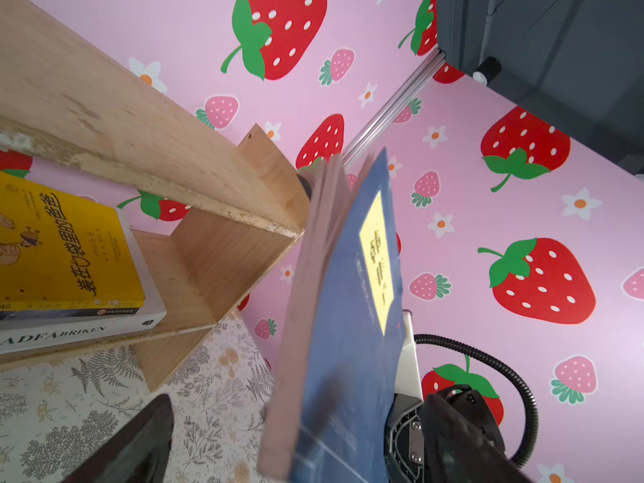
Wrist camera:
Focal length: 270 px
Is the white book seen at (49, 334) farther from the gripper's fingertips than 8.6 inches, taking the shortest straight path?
Yes

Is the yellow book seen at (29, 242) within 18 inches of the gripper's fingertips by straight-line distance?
Yes

